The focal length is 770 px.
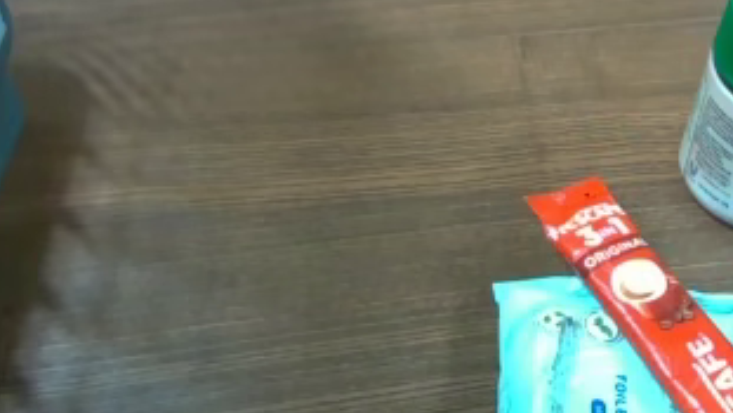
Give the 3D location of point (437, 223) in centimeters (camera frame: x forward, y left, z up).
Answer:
(30.3, -2.9, -0.7)

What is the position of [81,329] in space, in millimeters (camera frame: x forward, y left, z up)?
(286, 98, -43)

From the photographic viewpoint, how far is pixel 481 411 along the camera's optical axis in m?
0.248

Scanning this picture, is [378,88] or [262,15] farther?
[262,15]

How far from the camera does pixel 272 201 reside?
0.318m

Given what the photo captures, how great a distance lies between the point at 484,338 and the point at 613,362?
5.5 centimetres

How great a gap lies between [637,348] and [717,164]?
88 millimetres

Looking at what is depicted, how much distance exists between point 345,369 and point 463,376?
0.132 ft

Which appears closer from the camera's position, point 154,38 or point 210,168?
point 210,168

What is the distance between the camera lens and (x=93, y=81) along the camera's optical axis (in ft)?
1.238

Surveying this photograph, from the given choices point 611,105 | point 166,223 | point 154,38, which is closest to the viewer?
point 166,223

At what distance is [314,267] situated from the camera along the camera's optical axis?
29.5 centimetres

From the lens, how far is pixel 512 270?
0.285 m

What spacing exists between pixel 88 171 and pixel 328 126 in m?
0.100

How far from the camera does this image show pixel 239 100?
36.1 cm

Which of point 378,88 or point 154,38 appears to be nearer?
point 378,88

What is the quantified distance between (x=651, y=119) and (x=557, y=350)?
14.9 cm

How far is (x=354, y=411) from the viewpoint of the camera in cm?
25.3

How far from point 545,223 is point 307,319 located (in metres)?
0.091

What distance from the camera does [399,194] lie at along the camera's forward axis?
1.031ft

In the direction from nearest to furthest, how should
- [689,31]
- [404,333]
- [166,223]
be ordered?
[404,333] < [166,223] < [689,31]

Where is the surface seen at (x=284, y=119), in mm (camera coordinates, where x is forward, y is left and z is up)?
(350, 35, 38)

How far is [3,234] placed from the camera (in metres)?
0.319
